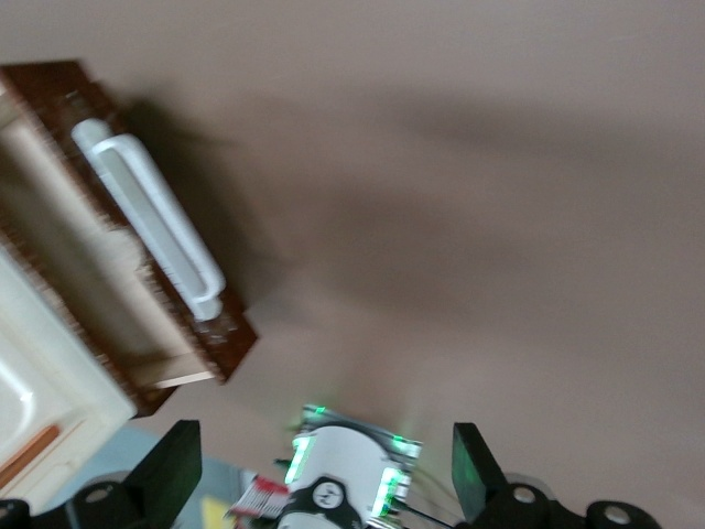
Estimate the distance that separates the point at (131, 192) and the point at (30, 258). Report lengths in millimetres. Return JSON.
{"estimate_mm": 134}
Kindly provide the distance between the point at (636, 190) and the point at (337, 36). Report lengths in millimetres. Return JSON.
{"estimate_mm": 329}
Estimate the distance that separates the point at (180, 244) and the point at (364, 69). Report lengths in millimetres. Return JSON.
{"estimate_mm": 254}
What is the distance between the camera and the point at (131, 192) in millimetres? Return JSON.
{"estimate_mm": 398}
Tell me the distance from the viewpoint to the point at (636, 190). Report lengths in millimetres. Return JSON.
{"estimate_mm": 415}
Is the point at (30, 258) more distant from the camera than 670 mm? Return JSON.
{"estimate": false}
